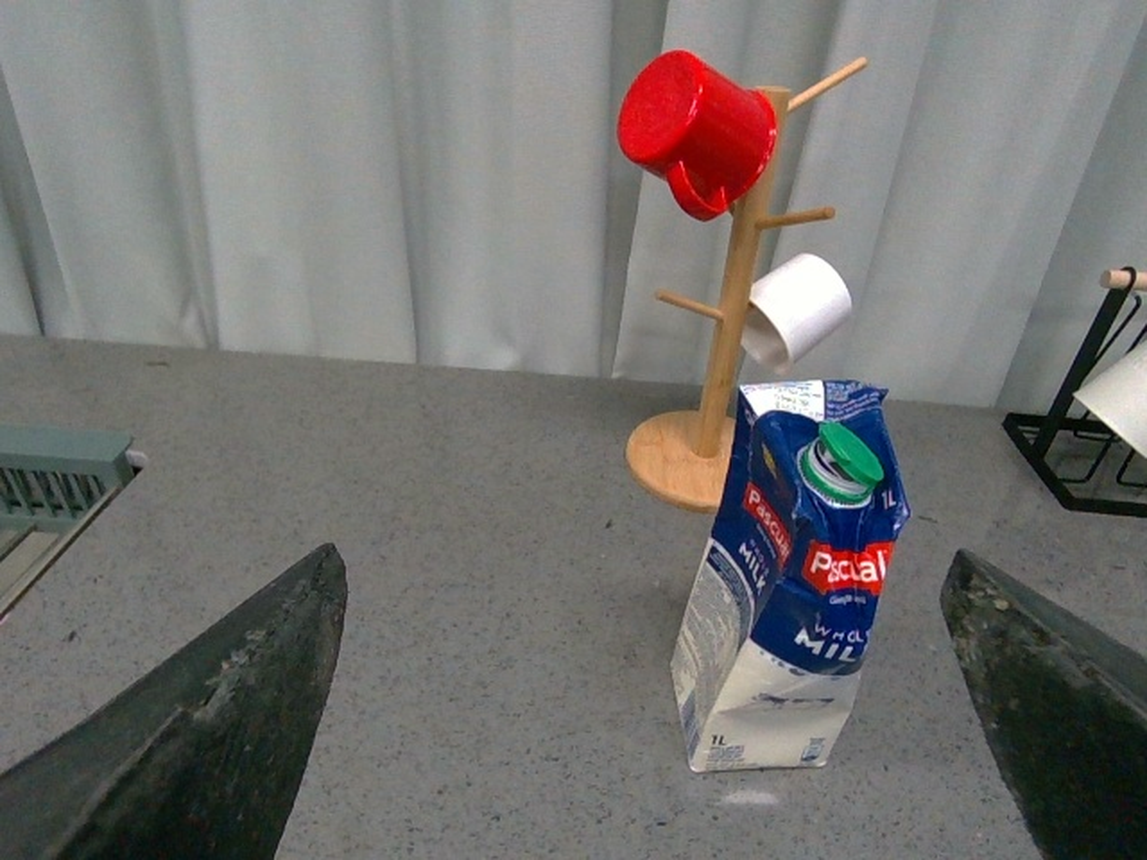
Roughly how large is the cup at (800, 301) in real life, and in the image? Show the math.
Real size ≈ 8.7 cm
Edges: (746, 349), (835, 271)
Size in pixels = √((835 − 746)² + (349 − 271)²) = 118 px
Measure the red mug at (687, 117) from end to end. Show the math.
Real size ≈ 9.2 cm
Edges: (641, 74), (756, 182)
Size in pixels = √((756 − 641)² + (182 − 74)²) = 158 px
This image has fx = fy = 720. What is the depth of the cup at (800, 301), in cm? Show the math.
Distance = focal length × real size ÷ size in pixels = 720 × 8.7 ÷ 118 = 53.1 cm
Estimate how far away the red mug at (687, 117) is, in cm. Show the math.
Distance = focal length × real size ÷ size in pixels = 720 × 9.2 ÷ 158 = 41.9 cm
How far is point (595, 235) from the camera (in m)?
0.637
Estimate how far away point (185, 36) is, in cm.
57.1
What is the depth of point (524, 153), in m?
0.600
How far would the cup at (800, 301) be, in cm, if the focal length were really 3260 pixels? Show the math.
Distance = focal length × real size ÷ size in pixels = 3260 × 8.7 ÷ 118 = 240.4 cm
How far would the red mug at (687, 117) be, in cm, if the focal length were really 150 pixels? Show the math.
Distance = focal length × real size ÷ size in pixels = 150 × 9.2 ÷ 158 = 8.7 cm
